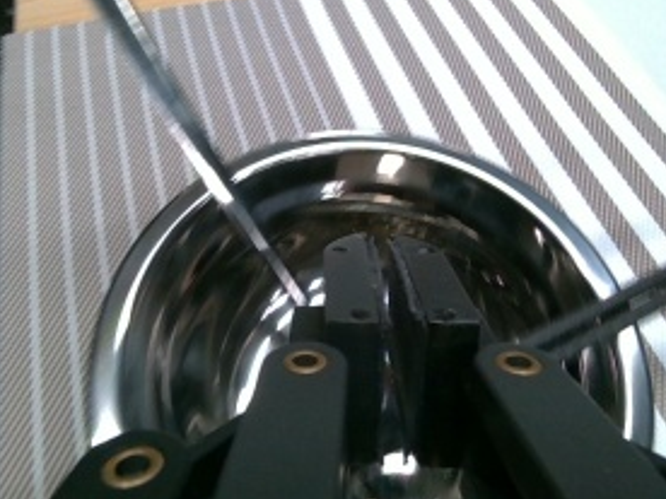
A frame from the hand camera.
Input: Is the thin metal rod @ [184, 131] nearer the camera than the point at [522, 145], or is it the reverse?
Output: The thin metal rod @ [184, 131]
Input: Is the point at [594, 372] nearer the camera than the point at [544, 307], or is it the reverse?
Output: The point at [594, 372]
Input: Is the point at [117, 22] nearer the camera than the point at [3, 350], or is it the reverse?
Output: The point at [117, 22]
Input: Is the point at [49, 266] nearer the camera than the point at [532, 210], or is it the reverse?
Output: The point at [532, 210]
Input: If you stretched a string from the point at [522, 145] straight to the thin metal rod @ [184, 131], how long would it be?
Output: 15.3 centimetres
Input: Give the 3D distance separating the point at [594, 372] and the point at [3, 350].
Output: 18.5 centimetres
